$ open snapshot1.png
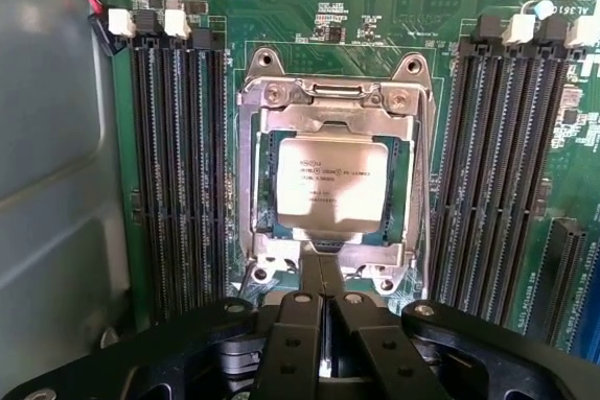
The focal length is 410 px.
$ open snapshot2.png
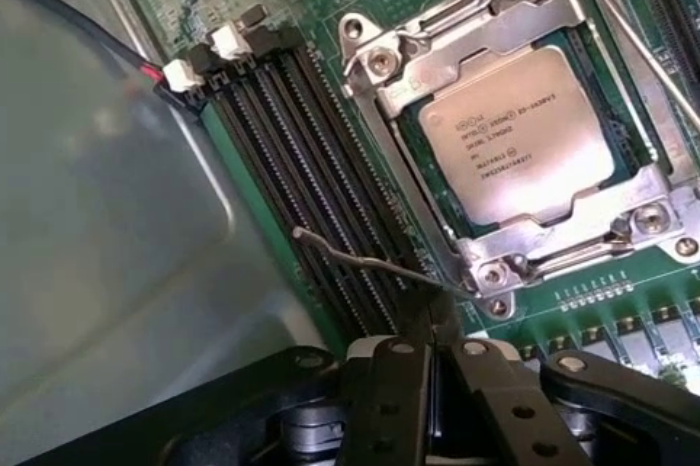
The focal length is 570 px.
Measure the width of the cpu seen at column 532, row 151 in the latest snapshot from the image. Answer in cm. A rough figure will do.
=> It measures about 4 cm.
